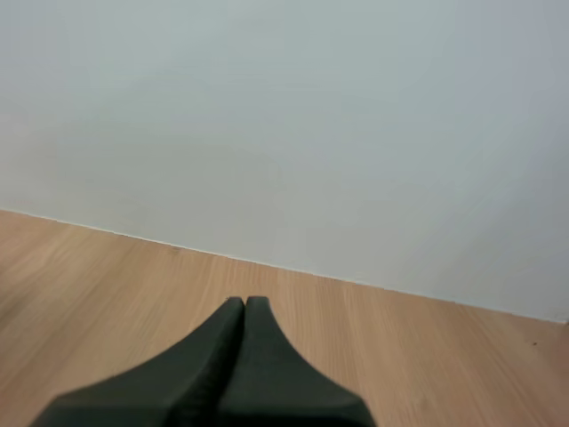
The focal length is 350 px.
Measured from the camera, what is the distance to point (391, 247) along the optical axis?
0.42 m

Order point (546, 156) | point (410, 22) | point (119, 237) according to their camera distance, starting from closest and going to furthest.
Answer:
point (410, 22)
point (546, 156)
point (119, 237)

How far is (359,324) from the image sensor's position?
14.77 inches

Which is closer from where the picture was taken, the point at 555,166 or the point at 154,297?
the point at 154,297

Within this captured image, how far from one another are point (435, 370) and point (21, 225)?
1.583 feet

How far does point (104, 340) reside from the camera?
0.942ft

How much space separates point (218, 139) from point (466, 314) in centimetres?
37.1

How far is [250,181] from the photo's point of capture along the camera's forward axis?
1.283 ft

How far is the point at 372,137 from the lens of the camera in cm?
36.5

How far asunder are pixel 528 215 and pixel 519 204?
2.0 cm

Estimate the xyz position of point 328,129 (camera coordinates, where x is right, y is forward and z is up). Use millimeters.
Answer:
(44, 363, 92)

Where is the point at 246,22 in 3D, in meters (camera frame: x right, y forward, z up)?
(-0.038, 0.322, 0.183)

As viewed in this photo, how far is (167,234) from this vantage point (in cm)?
42.5

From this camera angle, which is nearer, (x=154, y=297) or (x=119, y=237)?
(x=154, y=297)

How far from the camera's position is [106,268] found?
368mm

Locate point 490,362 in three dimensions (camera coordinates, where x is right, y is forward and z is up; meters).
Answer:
(0.218, 0.365, -0.156)

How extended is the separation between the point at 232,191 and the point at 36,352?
231mm

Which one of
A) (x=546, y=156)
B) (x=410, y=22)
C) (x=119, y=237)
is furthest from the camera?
(x=119, y=237)

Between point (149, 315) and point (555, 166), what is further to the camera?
point (555, 166)

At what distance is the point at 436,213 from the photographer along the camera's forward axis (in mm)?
401

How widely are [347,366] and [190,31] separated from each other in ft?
1.15

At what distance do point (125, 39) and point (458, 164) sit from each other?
36.5cm

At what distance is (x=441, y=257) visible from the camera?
0.43m
